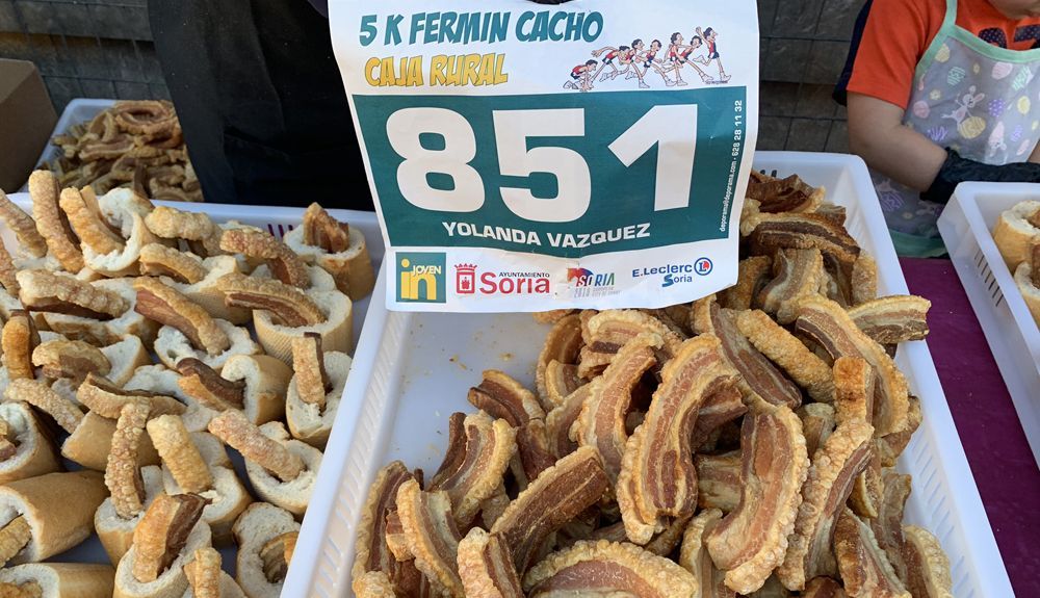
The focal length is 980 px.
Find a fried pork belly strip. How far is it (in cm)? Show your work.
Location: (669, 440)
Edge pixels: (635, 542), (706, 336)
Span in the image = sqrt((706 - 635)^2 + (542 - 336)^2) = 218 px
True span ≈ 11.0 cm
Distance = focal length * true span / span in the image = 980 * 11.0 / 218 = 49.4 cm
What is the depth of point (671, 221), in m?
0.526
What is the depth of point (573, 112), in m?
0.482
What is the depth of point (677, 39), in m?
0.468
